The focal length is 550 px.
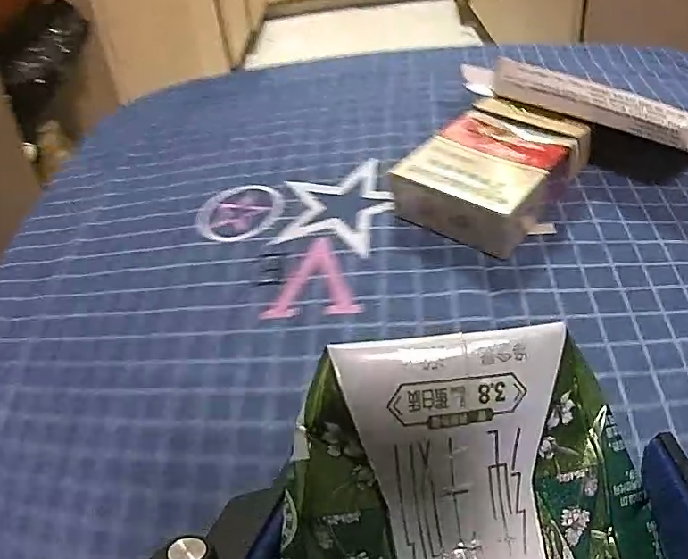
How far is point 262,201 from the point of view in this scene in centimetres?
26.8

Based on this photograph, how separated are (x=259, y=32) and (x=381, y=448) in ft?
7.312

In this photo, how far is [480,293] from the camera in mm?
201

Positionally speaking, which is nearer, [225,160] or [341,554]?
[341,554]

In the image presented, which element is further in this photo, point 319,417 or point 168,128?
point 168,128

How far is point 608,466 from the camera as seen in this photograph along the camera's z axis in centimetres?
9.2

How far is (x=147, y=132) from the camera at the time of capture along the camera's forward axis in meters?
0.357

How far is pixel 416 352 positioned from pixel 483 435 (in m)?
0.019

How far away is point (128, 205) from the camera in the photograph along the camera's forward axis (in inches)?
11.50

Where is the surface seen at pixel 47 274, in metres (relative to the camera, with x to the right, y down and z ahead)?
(-0.161, -0.003, 0.263)

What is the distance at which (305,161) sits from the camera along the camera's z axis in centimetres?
28.8

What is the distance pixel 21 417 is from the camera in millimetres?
199

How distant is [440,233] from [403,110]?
120mm

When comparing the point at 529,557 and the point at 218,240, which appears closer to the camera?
the point at 529,557

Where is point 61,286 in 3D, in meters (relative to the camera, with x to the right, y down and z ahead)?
(-0.146, 0.002, 0.253)

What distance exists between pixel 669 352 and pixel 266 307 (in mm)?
153

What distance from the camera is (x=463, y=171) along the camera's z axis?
219 mm

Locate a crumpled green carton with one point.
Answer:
(479, 545)
